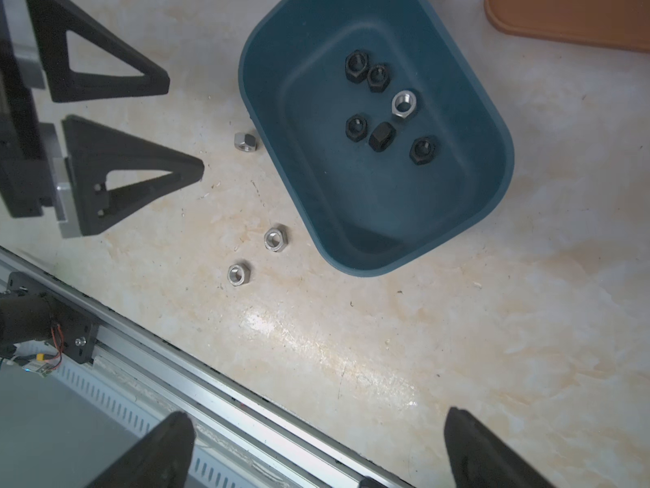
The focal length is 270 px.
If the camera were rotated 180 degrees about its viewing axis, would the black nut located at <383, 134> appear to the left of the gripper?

yes

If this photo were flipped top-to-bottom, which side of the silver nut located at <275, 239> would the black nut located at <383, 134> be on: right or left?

right

